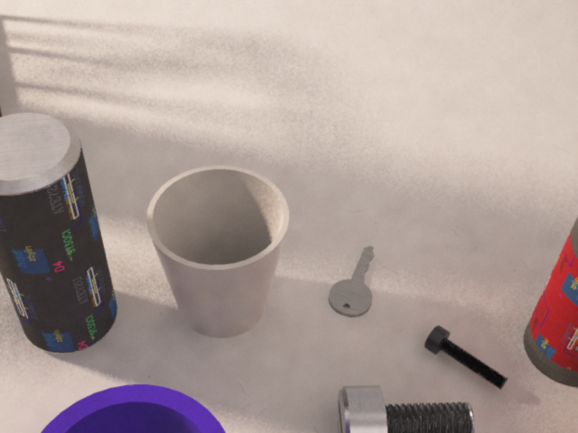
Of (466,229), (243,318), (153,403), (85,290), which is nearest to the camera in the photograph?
(153,403)

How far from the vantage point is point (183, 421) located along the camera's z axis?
353 mm

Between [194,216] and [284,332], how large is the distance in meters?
0.084

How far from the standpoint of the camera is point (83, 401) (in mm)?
351

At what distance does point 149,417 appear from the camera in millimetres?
362

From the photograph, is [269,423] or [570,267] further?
[269,423]

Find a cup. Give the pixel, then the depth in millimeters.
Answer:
(219,234), 447 millimeters

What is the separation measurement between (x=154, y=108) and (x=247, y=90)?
73 millimetres

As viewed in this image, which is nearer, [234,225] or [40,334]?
[40,334]

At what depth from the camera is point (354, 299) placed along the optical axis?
17.78 inches

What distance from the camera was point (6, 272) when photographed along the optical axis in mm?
373

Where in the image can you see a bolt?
(463, 357)

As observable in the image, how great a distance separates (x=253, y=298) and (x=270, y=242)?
3.6cm

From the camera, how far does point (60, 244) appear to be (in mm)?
357

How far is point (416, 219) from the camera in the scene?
50.1 centimetres

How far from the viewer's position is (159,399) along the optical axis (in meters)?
0.353

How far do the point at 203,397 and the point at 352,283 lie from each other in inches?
4.47

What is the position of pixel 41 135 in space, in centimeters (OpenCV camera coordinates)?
(-11.2, -3.7, 34.5)

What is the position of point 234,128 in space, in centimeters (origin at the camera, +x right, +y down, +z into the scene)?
(-4.0, -6.4, 55.6)
